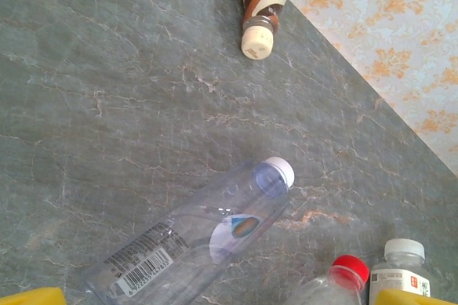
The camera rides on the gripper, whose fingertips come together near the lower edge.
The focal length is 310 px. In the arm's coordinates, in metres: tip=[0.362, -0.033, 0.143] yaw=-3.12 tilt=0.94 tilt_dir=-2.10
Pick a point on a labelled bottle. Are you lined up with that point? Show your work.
Labelled bottle: at (151, 277)
Going straight down, the gripper lands at: (129, 297)
Gap right in the image ≈ 0.011 m
Gap up in the image ≈ 0.010 m
Image right, in the arm's axes = (cos(yaw), sin(yaw)) = (cos(-3.12), sin(-3.12)) = (-1.000, -0.022)
Image up, in the arm's axes = (-sin(yaw), cos(yaw)) = (0.022, -1.000)
Move = gap right × image right + gap up × image up = 0.011 × (-1.000, -0.022) + 0.010 × (0.022, -1.000) = (-0.011, -0.010) m
Target = tip + move = (0.362, -0.033) + (-0.011, -0.010) = (0.351, -0.043) m
Distance to move = √((-0.011)² + (-0.010)²) = 0.015 m
Lined up (within 0.02 m)? 0.015 < 0.02, so yes
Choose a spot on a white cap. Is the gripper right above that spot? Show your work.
White cap: at (258, 37)
Going straight down, the gripper lands at: (129, 297)
Gap right in the image ≈ 0.119 m
Gap up in the image ≈ 0.243 m
Image right, in the arm's axes = (cos(yaw), sin(yaw)) = (cos(-3.12), sin(-3.12)) = (-1.000, -0.022)
Image up, in the arm's axes = (-sin(yaw), cos(yaw)) = (0.022, -1.000)
Move = gap right × image right + gap up × image up = 0.119 × (-1.000, -0.022) + 0.243 × (0.022, -1.000) = (-0.114, -0.246) m
Target = tip + move = (0.362, -0.033) + (-0.114, -0.246) = (0.248, -0.279) m
Distance to move = √((-0.114)² + (-0.246)²) = 0.271 m
Lined up (within 0.02 m)? 0.271 ≥ 0.02, so no
